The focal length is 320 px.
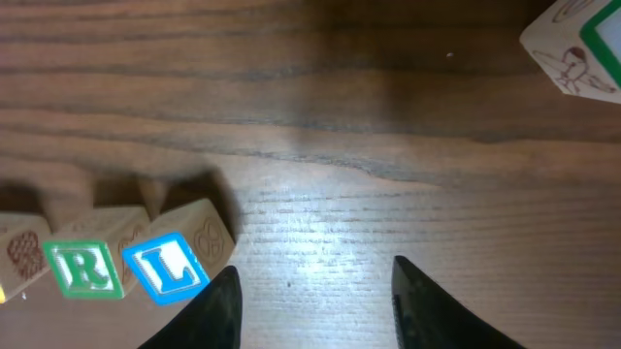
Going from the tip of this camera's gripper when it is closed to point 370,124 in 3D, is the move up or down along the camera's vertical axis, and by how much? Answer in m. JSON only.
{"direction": "up", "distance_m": 0.055}

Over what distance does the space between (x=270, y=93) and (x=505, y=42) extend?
90mm

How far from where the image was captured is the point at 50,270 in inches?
6.99

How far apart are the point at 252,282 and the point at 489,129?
5.20 inches

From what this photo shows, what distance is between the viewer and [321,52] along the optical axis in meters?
0.121

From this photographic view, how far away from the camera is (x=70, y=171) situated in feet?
0.498

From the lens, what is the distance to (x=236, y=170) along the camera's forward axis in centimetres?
14.2

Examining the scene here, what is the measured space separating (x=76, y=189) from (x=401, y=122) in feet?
0.518

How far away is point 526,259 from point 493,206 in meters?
0.033

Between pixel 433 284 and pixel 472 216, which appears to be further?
pixel 472 216

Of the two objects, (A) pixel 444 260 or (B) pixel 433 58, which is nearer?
(B) pixel 433 58

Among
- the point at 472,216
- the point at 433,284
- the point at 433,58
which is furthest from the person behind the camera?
the point at 472,216

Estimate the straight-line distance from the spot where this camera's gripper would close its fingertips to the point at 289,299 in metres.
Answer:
0.079

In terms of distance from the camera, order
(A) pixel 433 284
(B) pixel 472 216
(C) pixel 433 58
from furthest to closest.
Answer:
(B) pixel 472 216 > (C) pixel 433 58 > (A) pixel 433 284

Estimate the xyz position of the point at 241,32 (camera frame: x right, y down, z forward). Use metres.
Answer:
(-0.026, -0.054, 0.121)

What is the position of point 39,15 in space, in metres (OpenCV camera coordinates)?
(-0.109, -0.064, 0.127)

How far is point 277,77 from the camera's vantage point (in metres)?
0.126

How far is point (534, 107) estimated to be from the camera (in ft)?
0.393

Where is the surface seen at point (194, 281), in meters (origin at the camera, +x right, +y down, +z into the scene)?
(-0.046, 0.045, 0.129)

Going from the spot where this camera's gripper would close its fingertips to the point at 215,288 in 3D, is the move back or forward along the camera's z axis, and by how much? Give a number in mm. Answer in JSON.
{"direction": "back", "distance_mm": 17}

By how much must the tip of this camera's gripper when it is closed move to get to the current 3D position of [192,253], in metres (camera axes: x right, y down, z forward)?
(-0.045, -0.003, 0.029)

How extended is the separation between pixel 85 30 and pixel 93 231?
8.4cm

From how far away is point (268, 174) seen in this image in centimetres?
14.2

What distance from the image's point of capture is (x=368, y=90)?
12.4 cm

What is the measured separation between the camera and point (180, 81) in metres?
0.130

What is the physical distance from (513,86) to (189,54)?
0.416 ft

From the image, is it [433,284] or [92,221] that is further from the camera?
[92,221]
